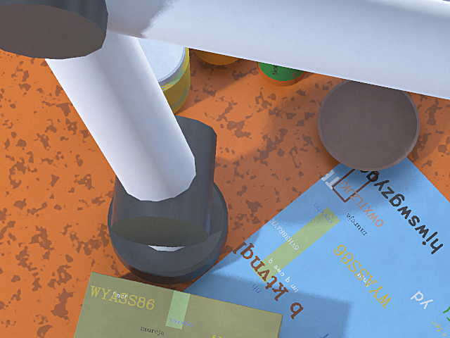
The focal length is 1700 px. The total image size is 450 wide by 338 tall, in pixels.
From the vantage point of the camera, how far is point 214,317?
1628 millimetres

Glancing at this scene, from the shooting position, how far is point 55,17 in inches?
44.84

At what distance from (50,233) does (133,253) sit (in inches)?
3.87

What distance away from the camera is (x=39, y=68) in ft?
5.833

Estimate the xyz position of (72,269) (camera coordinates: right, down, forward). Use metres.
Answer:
(-0.152, 0.100, 1.704)

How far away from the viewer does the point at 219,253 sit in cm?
169.0

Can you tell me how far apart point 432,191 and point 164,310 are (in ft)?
1.012

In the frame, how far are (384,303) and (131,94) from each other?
0.470 metres

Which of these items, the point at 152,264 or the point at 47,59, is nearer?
the point at 47,59

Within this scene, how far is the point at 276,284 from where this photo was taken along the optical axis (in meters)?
1.698

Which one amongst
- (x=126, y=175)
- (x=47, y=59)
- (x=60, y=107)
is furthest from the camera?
(x=60, y=107)

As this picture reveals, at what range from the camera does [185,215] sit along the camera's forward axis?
1.535 meters

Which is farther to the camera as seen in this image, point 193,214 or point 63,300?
point 63,300

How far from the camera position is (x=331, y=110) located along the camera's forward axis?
1.750 m

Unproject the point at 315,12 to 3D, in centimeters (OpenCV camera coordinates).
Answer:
(6.3, -11.0, 119.6)

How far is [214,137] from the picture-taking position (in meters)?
1.592

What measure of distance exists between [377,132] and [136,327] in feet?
1.084
